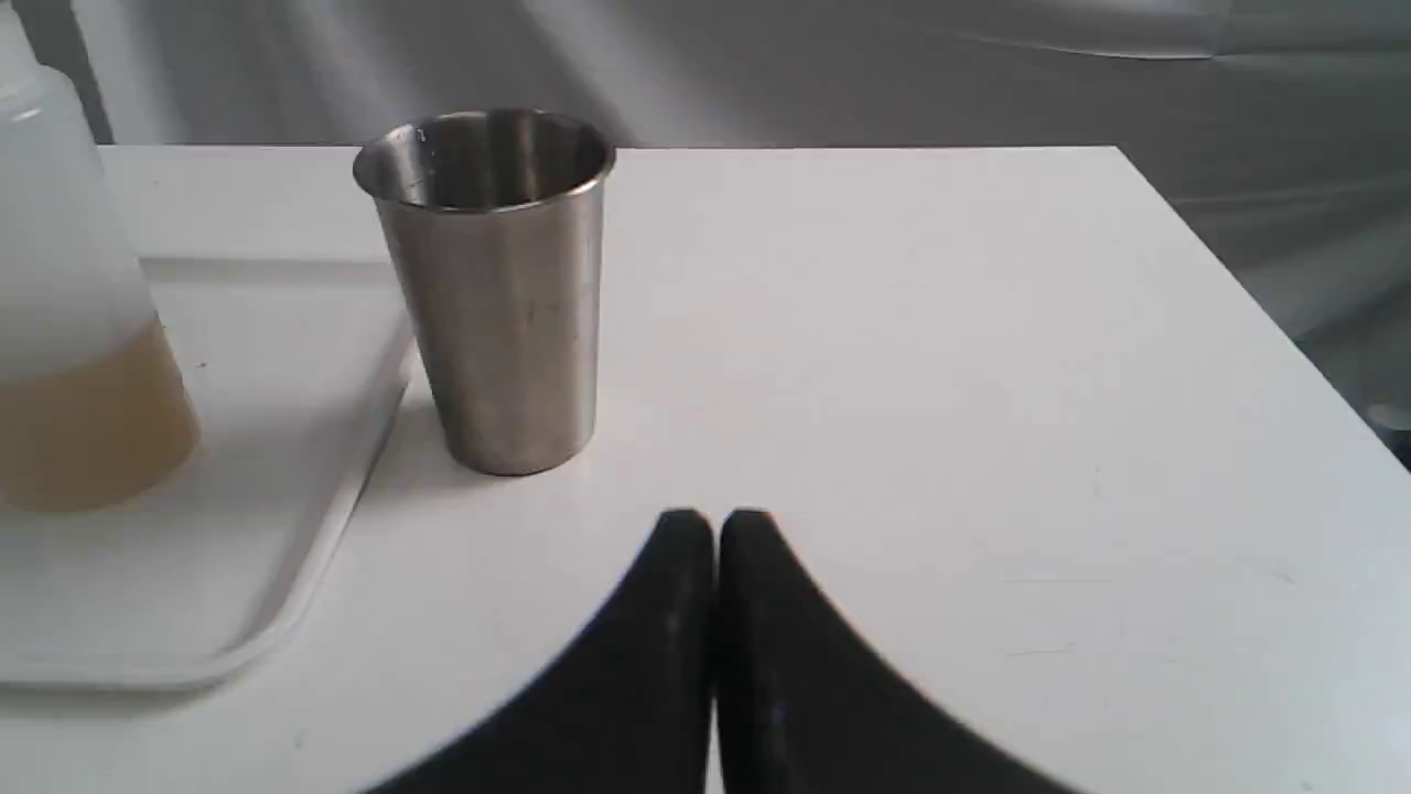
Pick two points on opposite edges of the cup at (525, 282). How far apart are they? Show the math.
Real size: about 13.5 cm
Edge pixels: (466, 112), (582, 446)
Size in the image = sqrt((582 - 466)^2 + (446 - 112)^2) = 354 px
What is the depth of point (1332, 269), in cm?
103.6
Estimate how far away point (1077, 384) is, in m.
0.448
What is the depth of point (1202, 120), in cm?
93.9
